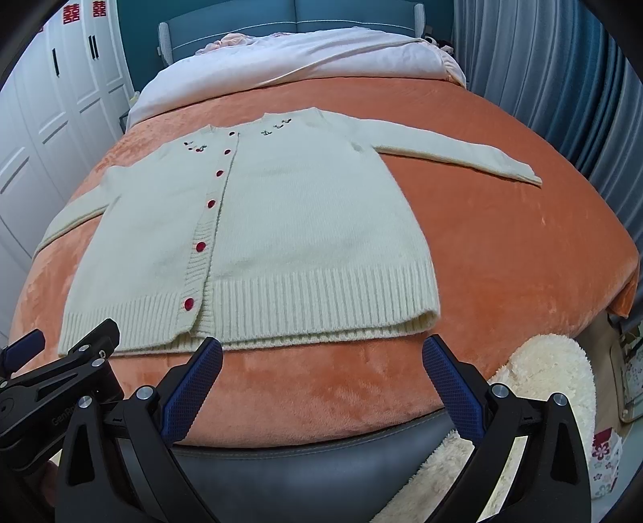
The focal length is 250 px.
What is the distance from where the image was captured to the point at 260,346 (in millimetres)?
212

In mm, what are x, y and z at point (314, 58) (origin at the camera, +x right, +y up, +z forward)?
(-44, 903, 766)

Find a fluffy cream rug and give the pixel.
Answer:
[547, 374]

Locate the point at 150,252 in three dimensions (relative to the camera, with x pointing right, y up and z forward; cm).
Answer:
(-23.2, 2.6, 27.1)

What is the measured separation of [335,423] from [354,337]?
0.258 ft

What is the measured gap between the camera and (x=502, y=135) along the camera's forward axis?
56.5 centimetres

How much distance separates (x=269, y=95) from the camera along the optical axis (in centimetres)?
69.5

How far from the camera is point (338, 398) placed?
18.9cm

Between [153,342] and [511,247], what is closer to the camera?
[153,342]

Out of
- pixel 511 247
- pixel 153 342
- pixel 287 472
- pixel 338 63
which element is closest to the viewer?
pixel 287 472

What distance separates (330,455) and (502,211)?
416 mm

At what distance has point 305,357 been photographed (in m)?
0.210

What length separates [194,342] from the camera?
0.210m

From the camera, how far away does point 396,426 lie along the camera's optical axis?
17.4 cm

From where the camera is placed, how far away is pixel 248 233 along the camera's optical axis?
0.283 m

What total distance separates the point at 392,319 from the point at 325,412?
10.0cm

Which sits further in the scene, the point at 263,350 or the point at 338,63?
the point at 338,63

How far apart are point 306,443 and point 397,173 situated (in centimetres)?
38.1
